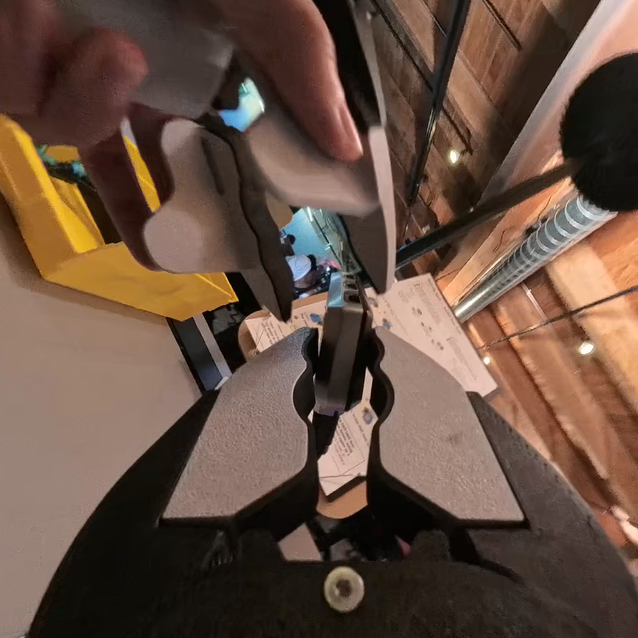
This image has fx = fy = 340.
Query: In three-dimensional space, how far apart are the point at [438, 102] and the point at [515, 89]?
Options: 2.5 feet | 1.2 feet | 0.6 feet
Result: 2.5 feet
Query: In three-dimensional space, how far apart are the point at [188, 63] and the point at [441, 121]?
Options: 30.0 feet | 93.9 feet | 16.9 feet | 53.1 feet
Result: 16.9 feet
Query: In three-dimensional space, how far apart are the point at [479, 10] and the point at [332, 536]?
Options: 30.7 feet | 21.1 feet | 14.5 feet | 9.9 feet
Result: 14.5 feet
Query: i need the depth for the point at [479, 10]
Options: 10.5 feet | 14.9 feet
Result: 10.5 feet
Query: How far into the scene is the point at [332, 536], counting from the camera?
Options: 3.4 feet | 6.2 feet
Result: 6.2 feet
